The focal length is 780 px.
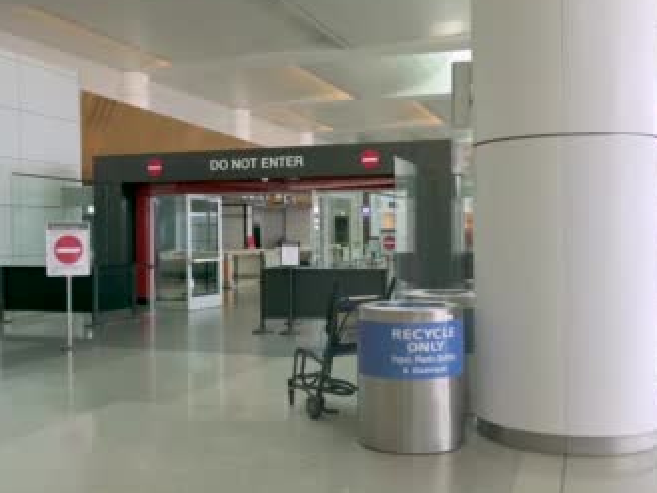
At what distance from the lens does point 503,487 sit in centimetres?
379

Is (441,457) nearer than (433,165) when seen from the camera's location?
Yes

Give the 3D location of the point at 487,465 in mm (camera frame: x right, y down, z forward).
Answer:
(843, 1164, 4156)

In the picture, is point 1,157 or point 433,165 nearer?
point 433,165

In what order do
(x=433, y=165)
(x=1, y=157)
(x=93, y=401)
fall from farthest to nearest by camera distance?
(x=1, y=157), (x=433, y=165), (x=93, y=401)

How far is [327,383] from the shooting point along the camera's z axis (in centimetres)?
574

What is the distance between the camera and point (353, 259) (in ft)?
45.1

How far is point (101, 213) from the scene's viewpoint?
12254 mm

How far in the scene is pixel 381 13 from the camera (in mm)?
14168

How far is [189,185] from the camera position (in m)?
12.5

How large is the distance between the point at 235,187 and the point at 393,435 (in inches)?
333

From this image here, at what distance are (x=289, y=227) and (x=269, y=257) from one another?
7783 millimetres

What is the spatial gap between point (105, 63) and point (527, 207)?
46.1 ft

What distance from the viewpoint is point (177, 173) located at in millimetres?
11439

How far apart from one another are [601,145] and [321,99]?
18263 mm

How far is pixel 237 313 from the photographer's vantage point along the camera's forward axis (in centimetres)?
1278

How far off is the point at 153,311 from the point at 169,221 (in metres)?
1.81

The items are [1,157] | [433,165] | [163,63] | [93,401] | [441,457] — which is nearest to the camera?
[441,457]

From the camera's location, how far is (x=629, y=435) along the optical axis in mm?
4375

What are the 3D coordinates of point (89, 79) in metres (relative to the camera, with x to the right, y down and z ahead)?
(-5.03, -3.51, 16.19)

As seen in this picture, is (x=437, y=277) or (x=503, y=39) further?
(x=437, y=277)

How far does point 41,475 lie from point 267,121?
22485 mm

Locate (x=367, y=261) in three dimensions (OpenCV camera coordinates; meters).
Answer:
(0.65, 0.25, 13.12)
